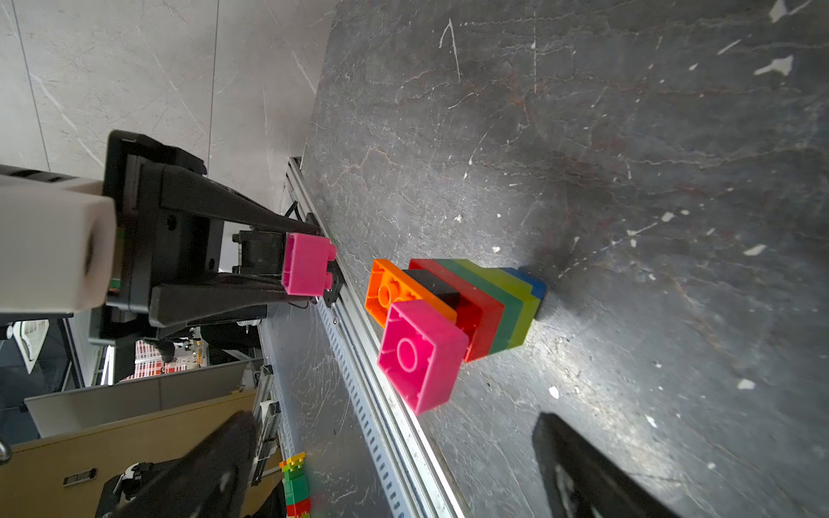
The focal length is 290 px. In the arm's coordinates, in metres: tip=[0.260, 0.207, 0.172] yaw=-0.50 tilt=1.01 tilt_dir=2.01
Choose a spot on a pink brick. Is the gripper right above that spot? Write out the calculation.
Pink brick: pixel (424, 344)
Going straight down, the gripper lands at: (401, 425)
Gap right in the picture ~ -0.016 m, ignoring height (the point only appears right of the landing spot because of the viewpoint)
Gap up in the picture ~ 0.020 m
Picture right, in the arm's axes = (cos(yaw), sin(yaw)) = (cos(-0.50), sin(-0.50)) = (0.878, -0.479)
Picture up, in the arm's axes = (-sin(yaw), cos(yaw)) = (0.479, 0.878)
Move = gap right * picture right + gap up * picture up = -0.016 * (0.878, -0.479) + 0.020 * (0.479, 0.878) = (-0.004, 0.025) m
New position = tip + move = (0.260, 0.207) + (-0.004, 0.025) = (0.256, 0.232) m
Distance to move = sqrt((-0.004)**2 + 0.025**2) = 0.025 m
Lined up (within 0.02 m)? 0.025 >= 0.02, so no
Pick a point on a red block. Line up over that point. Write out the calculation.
Red block: pixel (479, 310)
Going straight down, the gripper lands at: (401, 425)
Gap right in the picture ~ -0.023 m, ignoring height (the point only appears right of the landing spot because of the viewpoint)
Gap up in the picture ~ 0.030 m
Picture right, in the arm's axes = (cos(yaw), sin(yaw)) = (cos(-0.50), sin(-0.50)) = (0.878, -0.479)
Picture up, in the arm's axes = (-sin(yaw), cos(yaw)) = (0.479, 0.878)
Move = gap right * picture right + gap up * picture up = -0.023 * (0.878, -0.479) + 0.030 * (0.479, 0.878) = (-0.006, 0.037) m
New position = tip + move = (0.260, 0.207) + (-0.006, 0.037) = (0.254, 0.244) m
Distance to move = sqrt((-0.006)**2 + 0.037**2) = 0.037 m
Lined up before the move (within 0.02 m)? 0.037 >= 0.02, so no
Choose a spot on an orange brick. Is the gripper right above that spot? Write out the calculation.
Orange brick: pixel (393, 286)
Going straight down, the gripper lands at: (401, 425)
Gap right in the picture ~ -0.058 m
Gap up in the picture ~ 0.041 m
Picture right, in the arm's axes = (cos(yaw), sin(yaw)) = (cos(-0.50), sin(-0.50)) = (0.878, -0.479)
Picture up, in the arm's axes = (-sin(yaw), cos(yaw)) = (0.479, 0.878)
Move = gap right * picture right + gap up * picture up = -0.058 * (0.878, -0.479) + 0.041 * (0.479, 0.878) = (-0.031, 0.064) m
New position = tip + move = (0.260, 0.207) + (-0.031, 0.064) = (0.229, 0.271) m
Distance to move = sqrt((-0.031)**2 + 0.064**2) = 0.071 m
Lined up (within 0.02 m)? 0.071 >= 0.02, so no
